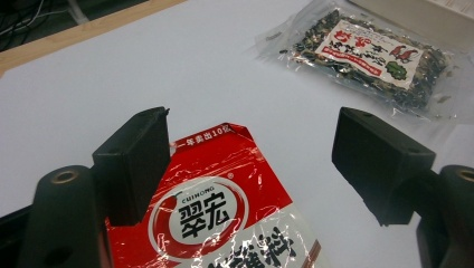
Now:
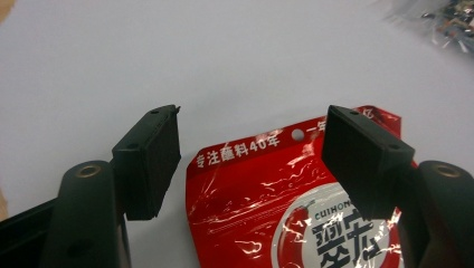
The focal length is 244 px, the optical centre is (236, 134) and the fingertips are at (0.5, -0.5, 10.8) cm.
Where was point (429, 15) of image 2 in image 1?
[283, 50]
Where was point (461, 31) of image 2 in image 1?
[307, 58]
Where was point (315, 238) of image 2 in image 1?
[180, 215]
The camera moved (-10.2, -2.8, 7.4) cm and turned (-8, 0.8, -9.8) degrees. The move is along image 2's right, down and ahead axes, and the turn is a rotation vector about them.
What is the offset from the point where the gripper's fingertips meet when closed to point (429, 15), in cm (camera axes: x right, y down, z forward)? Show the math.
Match in image 1: (283, 50)
Lens distortion: small
With the camera's turn undone = (283, 50) rotated by (8, -0.8, 9.8) degrees = (299, 20)
Parallax in x = 299 - 429 = -130 px
Pixels from centre = 299 - 236 = 63 px
Depth = (focal length * move right - pixels from centre * move ahead) / parallax = (244 * (-10.2) - 63 * 7.4) / (-130) = (-2488.8 - 466.2) / (-130) = -2955 / (-130) = 22.7 cm
Right of the camera ≈ 18.2 cm
Down from the camera ≈ -11.3 cm
Offset = (right, down, depth) - fingertips = (18.2, -11.3, 22.7) - (0.5, -0.5, 10.8) = (17.7, -10.8, 11.9) cm
Between the fingers? no
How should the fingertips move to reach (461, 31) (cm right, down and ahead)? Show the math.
Match in image 1: (307, 58)
Lens distortion: small
With the camera's turn undone = (307, 58) rotated by (8, -0.8, 9.8) degrees = (322, 33)
Parallax in x = 322 - 461 = -139 px
Pixels from centre = 322 - 236 = 86 px
Depth = (focal length * move right - pixels from centre * move ahead) / parallax = (244 * (-10.2) - 86 * 7.4) / (-139) = (-2488.8 - 636.4) / (-139) = -3125.2 / (-139) = 22.5 cm
Right of the camera ≈ 20.9 cm
Down from the camera ≈ -9.6 cm
Offset = (right, down, depth) - fingertips = (20.9, -9.6, 22.5) - (0.5, -0.5, 10.8) = (20.4, -9.1, 11.7) cm
Between the fingers? no
